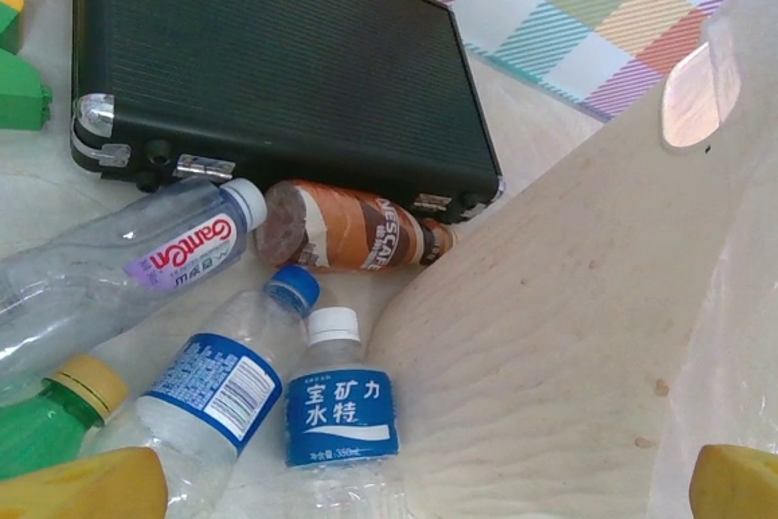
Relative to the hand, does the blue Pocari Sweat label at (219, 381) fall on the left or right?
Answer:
left
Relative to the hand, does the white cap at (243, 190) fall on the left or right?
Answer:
left
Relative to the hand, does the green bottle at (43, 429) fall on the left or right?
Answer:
left
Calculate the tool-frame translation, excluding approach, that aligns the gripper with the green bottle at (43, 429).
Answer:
left by 15.6 centimetres and down by 7.8 centimetres
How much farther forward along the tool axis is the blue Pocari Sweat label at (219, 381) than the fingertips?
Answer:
13.4 centimetres
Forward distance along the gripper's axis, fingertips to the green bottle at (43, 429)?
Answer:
9.7 centimetres
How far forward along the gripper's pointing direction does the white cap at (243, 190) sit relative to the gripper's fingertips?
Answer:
23.6 centimetres
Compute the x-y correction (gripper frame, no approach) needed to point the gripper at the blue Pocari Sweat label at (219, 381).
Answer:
left by 9.6 centimetres and down by 8.1 centimetres
